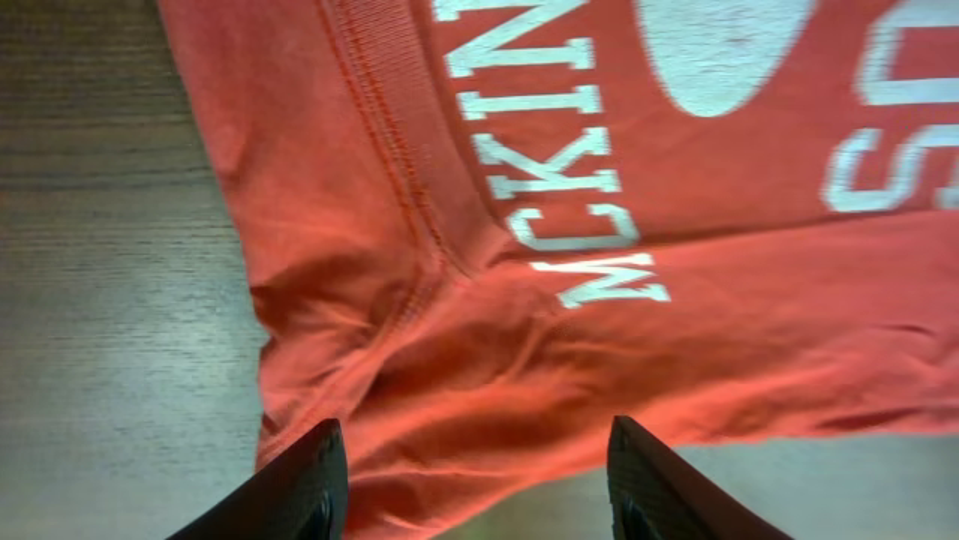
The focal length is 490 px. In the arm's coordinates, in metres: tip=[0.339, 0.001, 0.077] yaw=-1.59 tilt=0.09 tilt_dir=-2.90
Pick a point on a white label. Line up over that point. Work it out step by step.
White label: pixel (604, 290)
Going straight down, the gripper lands at: (473, 242)
Offset right in the image: about 0.049 m
Offset up in the image: about -0.022 m
Image right, in the arm's axes = (cos(yaw), sin(yaw)) = (cos(-1.59), sin(-1.59)) = (-0.019, -1.000)
Image up, in the arm's axes = (-sin(yaw), cos(yaw)) = (1.000, -0.019)
Move = offset right * image right + offset up * image up = 0.049 * (-0.019, -1.000) + (-0.022) * (1.000, -0.019) = (-0.023, -0.049) m
Goal = tip + move = (0.339, 0.001) + (-0.023, -0.049) = (0.316, -0.048) m
Length of the move = sqrt((-0.023)^2 + (-0.049)^2) = 0.054 m
Lined up to begin with (within 0.02 m)? 0.054 >= 0.02, so no
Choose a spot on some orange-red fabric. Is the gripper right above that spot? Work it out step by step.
Orange-red fabric: pixel (770, 327)
Going straight down, the gripper lands at: (473, 242)
Offset right in the image: about 0.121 m
Offset up in the image: about -0.042 m
Image right, in the arm's axes = (cos(yaw), sin(yaw)) = (cos(-1.59), sin(-1.59)) = (-0.019, -1.000)
Image up, in the arm's axes = (-sin(yaw), cos(yaw)) = (1.000, -0.019)
Move = offset right * image right + offset up * image up = 0.121 * (-0.019, -1.000) + (-0.042) * (1.000, -0.019) = (-0.044, -0.120) m
Goal = tip + move = (0.339, 0.001) + (-0.044, -0.120) = (0.295, -0.119) m
Length of the move = sqrt((-0.044)^2 + (-0.120)^2) = 0.128 m
Lined up (within 0.02 m)? 0.128 >= 0.02, so no
